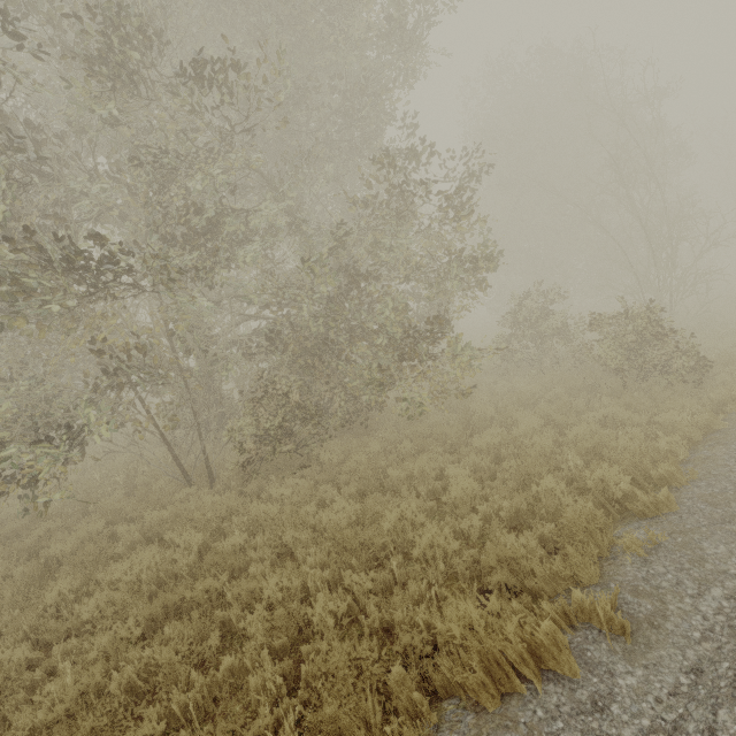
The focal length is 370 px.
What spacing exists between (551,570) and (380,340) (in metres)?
5.69

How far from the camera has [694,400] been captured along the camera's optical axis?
25.8ft

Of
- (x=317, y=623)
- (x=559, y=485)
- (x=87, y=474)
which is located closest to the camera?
(x=317, y=623)

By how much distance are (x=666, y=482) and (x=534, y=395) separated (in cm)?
481

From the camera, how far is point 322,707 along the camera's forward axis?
3.23 m

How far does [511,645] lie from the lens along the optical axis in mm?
3102

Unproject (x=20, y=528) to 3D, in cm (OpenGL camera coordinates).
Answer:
(-757, -349, -801)

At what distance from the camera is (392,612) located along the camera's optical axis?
440 cm

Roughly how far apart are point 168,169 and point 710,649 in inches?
369

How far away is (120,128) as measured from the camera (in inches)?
243

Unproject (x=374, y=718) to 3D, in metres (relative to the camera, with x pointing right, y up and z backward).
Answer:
(0.06, -3.06, -3.22)

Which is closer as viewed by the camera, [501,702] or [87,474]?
[501,702]

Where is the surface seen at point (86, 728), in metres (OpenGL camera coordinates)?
(-2.56, -3.28, -3.35)

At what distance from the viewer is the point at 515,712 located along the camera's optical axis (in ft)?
9.24

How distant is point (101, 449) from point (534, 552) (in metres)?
13.9

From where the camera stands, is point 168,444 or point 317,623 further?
point 168,444

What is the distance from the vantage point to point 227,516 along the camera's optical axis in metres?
7.02

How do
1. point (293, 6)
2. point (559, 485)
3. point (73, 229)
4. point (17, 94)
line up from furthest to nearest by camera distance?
point (17, 94)
point (293, 6)
point (73, 229)
point (559, 485)

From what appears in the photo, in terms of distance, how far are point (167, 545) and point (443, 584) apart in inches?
210

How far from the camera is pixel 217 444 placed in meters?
11.6

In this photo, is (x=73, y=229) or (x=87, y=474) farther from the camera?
(x=87, y=474)

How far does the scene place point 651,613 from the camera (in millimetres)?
3359
